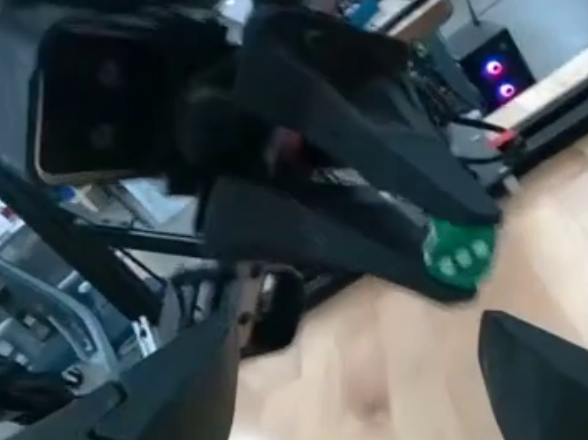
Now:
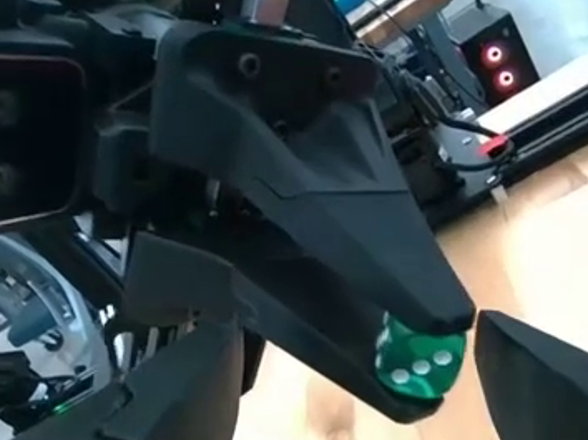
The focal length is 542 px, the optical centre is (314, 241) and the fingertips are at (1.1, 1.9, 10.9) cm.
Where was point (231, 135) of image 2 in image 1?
[302, 93]
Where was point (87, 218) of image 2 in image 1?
[162, 178]
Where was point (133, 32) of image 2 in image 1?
[210, 19]
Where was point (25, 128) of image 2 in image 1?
[124, 95]
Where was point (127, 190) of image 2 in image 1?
[206, 144]
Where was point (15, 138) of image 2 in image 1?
[116, 103]
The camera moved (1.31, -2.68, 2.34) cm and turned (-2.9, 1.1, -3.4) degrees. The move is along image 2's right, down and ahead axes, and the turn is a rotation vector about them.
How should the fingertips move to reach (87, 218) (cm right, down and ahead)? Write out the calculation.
Same point in image 1: (162, 178)
Lens distortion: small
Corrected for the turn = (162, 178) rotated by (2.9, -1.1, 3.4) degrees = (154, 140)
Shift in y = 140 - 218 = -78 px
Pixels from centre = 140 - 241 = -101 px
Depth = (focal length * move down - pixels from centre * move ahead) / shift = (542 * (-2.68) - (-101) * 2.34) / (-78) = (-1452.56 - (-236.34)) / (-78) = -1216.22 / (-78) = 15.6 cm
Right of the camera = (x - centre x) * depth / focal length = (87 - 314) * 15.6 / 542 = -6.5 cm
Down from the camera = (y - centre y) * depth / focal length = (218 - 241) * 15.6 / 542 = -0.7 cm
Offset = (right, down, depth) - fingertips = (-6.5, -0.7, 15.6) - (1.1, 1.9, 10.9) = (-7.6, -2.6, 4.7) cm
Would the fingertips close on that exact spot? no
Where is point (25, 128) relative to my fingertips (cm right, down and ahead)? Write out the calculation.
Same point in image 1: (124, 95)
Lens distortion: small
Corrected for the turn = (124, 95) rotated by (2.9, -1.1, 3.4) degrees = (119, 52)
Shift in x = 119 - 25 = 94 px
Pixels from centre = 119 - 314 = -195 px
Depth = (focal length * move right - pixels from centre * move ahead) / shift = (542 * 1.31 - (-195) * 2.34) / 94 = (710.02 - (-456.3)) / 94 = 1166.32 / 94 = 12.4 cm
Right of the camera = (x - centre x) * depth / focal length = (25 - 314) * 12.4 / 542 = -6.6 cm
Down from the camera = (y - centre y) * depth / focal length = (128 - 241) * 12.4 / 542 = -2.6 cm
Offset = (right, down, depth) - fingertips = (-6.6, -2.6, 12.4) - (1.1, 1.9, 10.9) = (-7.7, -4.5, 1.5) cm
Would the fingertips close on that exact spot? no
